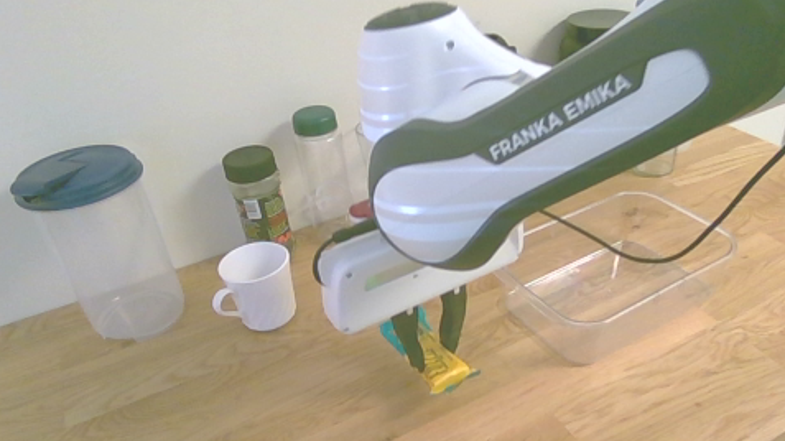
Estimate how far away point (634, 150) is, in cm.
30.6
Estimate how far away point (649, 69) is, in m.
0.286
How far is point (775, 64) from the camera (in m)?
0.266
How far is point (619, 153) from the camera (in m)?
0.310
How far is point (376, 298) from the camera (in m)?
0.558
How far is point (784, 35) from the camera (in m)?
0.261
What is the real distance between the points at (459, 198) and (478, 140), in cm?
3.5
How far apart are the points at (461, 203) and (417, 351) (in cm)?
29.7
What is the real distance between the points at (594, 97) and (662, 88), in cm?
3.0
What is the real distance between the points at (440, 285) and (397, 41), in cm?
23.0
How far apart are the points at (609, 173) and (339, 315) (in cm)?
29.5
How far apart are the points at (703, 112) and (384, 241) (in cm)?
30.9
